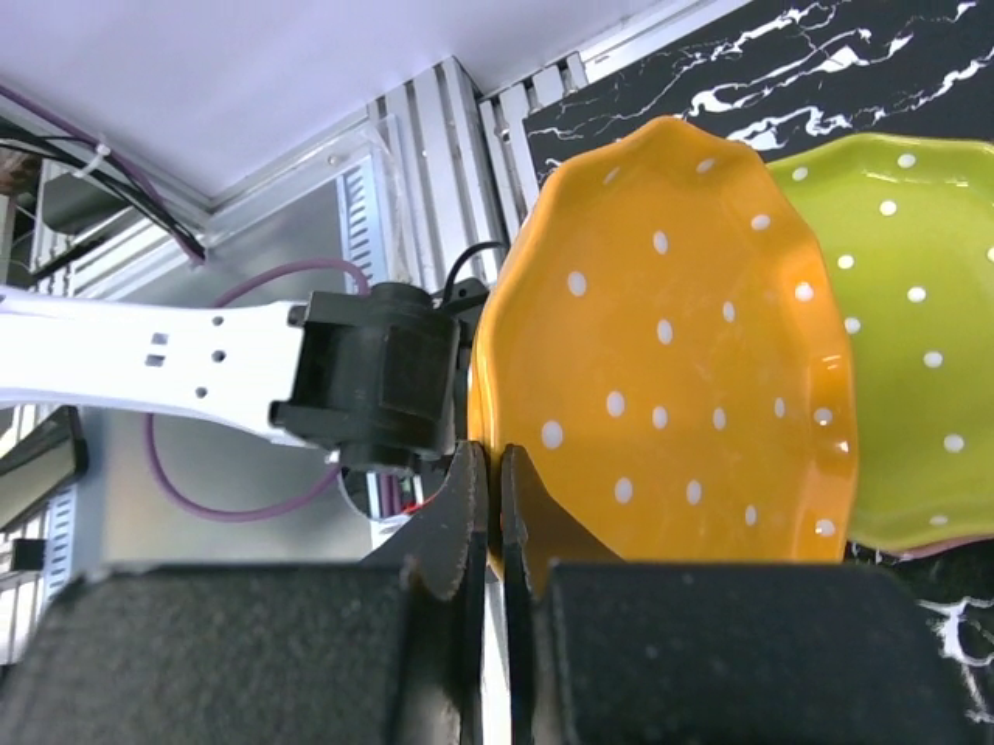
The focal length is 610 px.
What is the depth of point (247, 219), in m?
0.569
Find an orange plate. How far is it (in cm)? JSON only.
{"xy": [660, 353], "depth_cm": 19.2}
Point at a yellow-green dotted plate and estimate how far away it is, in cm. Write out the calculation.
Location: (898, 208)
Edges: (882, 135), (882, 548)
Size in pixels = 548 − 135 = 413 px
True size ≈ 19.4 cm
Distance from the camera = focal length × true size ÷ size in pixels = 610 × 19.4 ÷ 413 = 28.7 cm
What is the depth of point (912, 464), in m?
0.266
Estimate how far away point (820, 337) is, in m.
0.241
